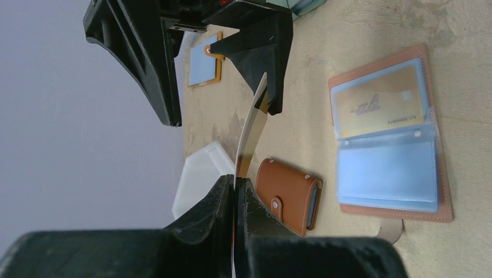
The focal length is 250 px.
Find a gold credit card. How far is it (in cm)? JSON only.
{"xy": [378, 104], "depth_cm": 25.1}
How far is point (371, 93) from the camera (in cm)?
25.8
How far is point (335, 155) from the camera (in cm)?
30.3
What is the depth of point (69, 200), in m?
0.56
